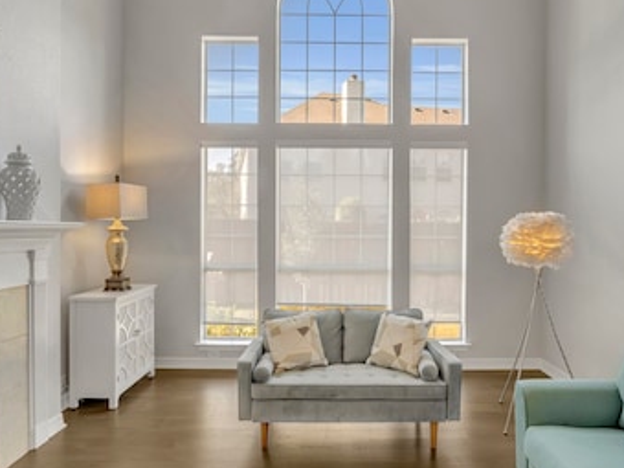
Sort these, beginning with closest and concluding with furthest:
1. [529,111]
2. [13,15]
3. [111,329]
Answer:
[13,15] < [111,329] < [529,111]

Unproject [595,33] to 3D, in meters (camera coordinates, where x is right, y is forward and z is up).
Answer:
(2.26, 4.36, 1.59)

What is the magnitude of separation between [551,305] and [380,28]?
318cm

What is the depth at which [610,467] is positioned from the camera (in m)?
2.25

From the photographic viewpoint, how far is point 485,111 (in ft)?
18.0

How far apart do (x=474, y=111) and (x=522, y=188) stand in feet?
2.95

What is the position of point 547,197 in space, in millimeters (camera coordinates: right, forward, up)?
(2310, 5371, 359)

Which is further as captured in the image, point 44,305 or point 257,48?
point 257,48

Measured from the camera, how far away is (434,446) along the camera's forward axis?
3.56m

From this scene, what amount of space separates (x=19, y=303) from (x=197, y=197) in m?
2.22

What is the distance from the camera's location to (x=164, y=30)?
555 cm

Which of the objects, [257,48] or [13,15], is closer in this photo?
[13,15]

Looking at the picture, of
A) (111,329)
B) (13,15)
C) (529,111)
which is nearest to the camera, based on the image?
(13,15)

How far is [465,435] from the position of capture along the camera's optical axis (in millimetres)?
3826

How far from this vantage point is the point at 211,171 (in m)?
5.63

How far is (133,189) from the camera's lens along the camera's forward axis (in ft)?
15.7

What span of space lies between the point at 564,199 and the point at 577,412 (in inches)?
106

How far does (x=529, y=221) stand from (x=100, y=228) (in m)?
3.62

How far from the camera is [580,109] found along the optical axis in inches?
183

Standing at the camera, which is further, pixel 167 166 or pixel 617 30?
pixel 167 166

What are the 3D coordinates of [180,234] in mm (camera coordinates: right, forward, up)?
(-1275, 5572, 1)

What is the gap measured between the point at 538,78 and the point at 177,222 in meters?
3.84

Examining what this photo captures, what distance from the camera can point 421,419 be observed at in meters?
3.49
